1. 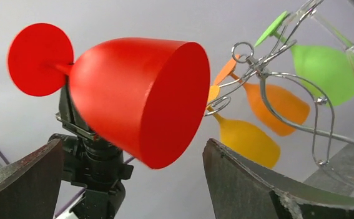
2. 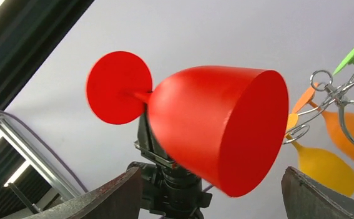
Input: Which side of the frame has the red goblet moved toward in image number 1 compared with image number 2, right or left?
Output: left
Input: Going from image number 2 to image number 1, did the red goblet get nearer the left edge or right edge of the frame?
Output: left edge
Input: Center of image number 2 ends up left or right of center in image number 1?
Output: left
